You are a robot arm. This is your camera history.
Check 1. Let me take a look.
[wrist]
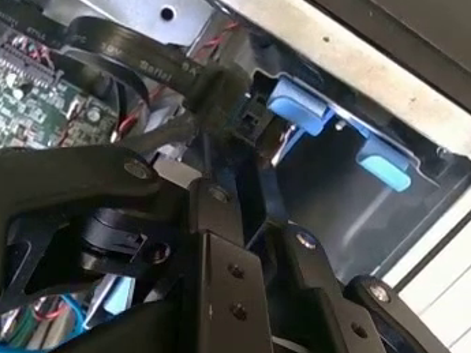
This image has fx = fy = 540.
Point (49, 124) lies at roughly 298 mm from the camera.
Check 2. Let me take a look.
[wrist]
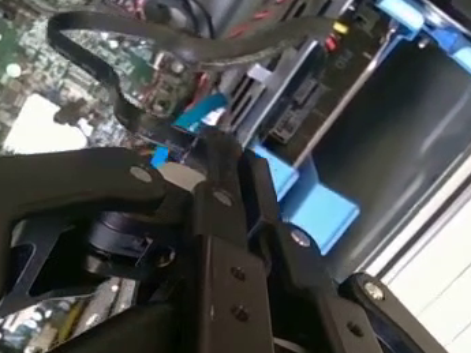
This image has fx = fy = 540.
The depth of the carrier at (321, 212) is 221 mm.
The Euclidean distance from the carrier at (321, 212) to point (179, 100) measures 152 mm.
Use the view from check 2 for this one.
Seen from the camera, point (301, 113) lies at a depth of 210 mm.
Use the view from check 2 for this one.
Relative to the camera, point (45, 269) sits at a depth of 100 mm.
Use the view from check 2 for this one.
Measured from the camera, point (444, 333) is 432 mm away.
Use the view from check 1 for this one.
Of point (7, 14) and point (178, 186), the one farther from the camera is point (7, 14).
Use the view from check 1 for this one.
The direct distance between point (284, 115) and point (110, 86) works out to 165 mm.
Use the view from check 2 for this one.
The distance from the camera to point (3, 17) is 321 mm.
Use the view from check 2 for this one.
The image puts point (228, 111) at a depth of 264 mm.
